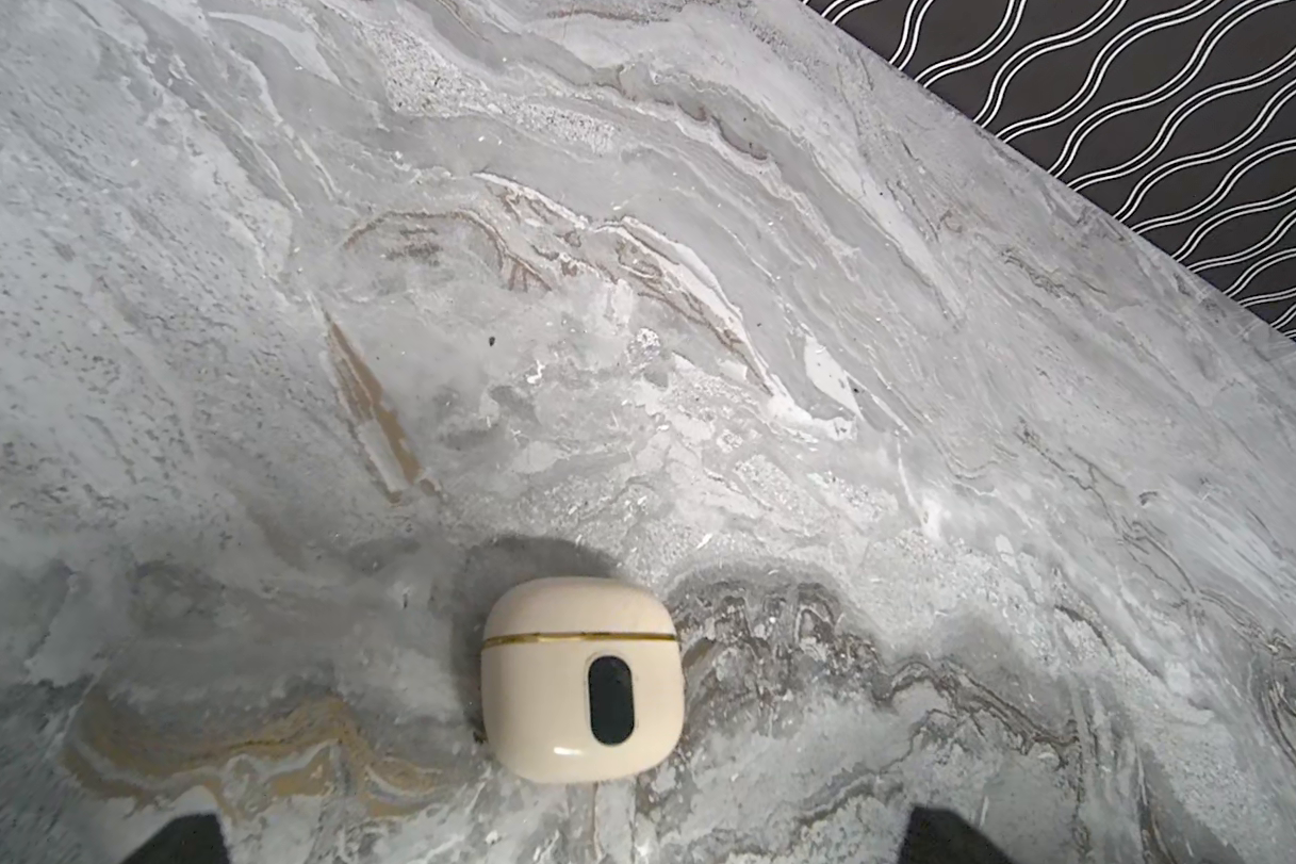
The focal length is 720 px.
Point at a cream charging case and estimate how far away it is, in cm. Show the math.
Position in the image: (584, 704)
Edges: (481, 680), (682, 680)
Size in the image = 682 - 481 = 201 px
Real size: about 5.1 cm
Depth = focal length * real size / size in the image = 720 * 5.1 / 201 = 18.3 cm
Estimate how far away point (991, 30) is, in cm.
44.1
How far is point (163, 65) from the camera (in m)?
0.20
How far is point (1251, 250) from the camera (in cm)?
57.9
